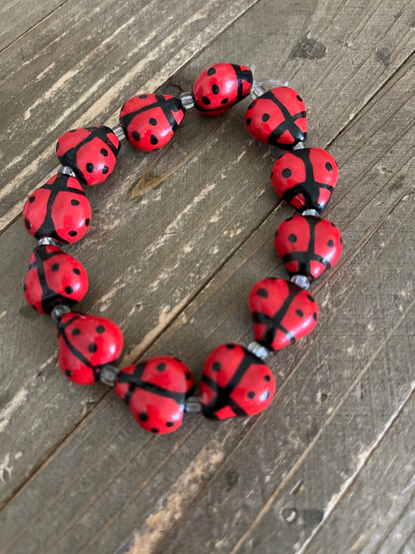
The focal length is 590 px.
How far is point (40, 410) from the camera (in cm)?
12.3
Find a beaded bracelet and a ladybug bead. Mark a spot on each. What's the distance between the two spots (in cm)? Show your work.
Beaded bracelet: pixel (266, 298), depth: about 12.2 cm
Ladybug bead: pixel (156, 392), depth: about 11.6 cm
Gap in the image plane: about 2.9 cm
Depth gap = 12.2 - 11.6 = 0.6 cm
Total distance = sqrt(gap in the image plane^2 + depth gap^2) = sqrt(2.9^2 + 0.6^2) = 3.0 cm
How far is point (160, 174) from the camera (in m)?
0.14
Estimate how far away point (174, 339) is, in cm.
12.8
